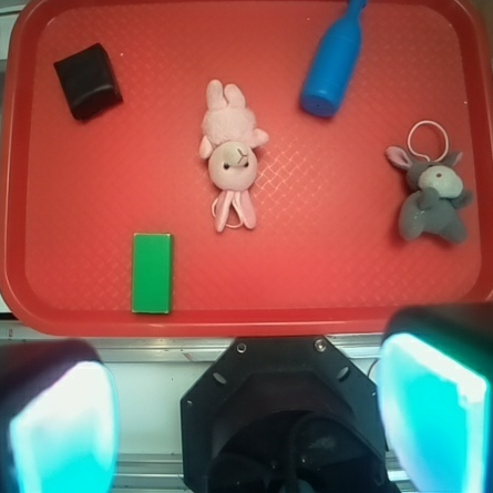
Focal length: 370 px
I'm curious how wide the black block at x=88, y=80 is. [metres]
0.044 m

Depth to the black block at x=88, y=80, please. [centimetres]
29.2 cm

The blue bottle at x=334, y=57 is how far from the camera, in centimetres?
28.8 cm

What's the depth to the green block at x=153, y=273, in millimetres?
282 mm

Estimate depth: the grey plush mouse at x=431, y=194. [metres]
0.270 m

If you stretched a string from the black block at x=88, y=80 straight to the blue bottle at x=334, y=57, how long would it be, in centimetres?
20.1 cm

